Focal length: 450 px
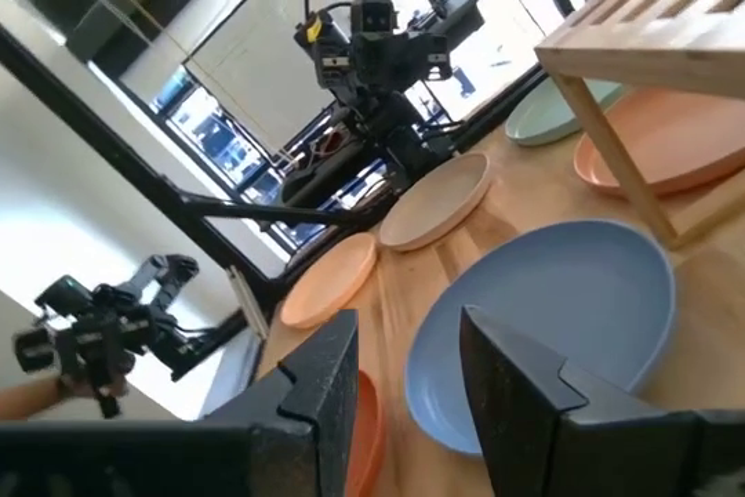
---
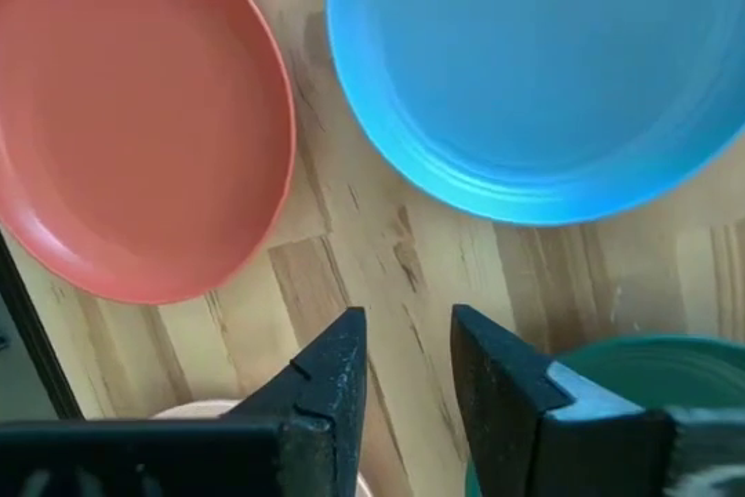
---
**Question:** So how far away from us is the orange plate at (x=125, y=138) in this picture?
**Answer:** 26.3 centimetres.

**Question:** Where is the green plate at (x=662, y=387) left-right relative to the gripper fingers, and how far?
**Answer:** 15.6 centimetres to the right.

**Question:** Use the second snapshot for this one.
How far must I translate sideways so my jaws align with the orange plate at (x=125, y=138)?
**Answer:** 15.4 centimetres to the left.

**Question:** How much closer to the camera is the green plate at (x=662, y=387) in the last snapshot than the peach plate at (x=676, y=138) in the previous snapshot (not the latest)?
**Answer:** 13.3 centimetres.

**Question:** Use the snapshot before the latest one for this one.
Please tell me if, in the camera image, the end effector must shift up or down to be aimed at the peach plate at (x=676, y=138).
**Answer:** Up.

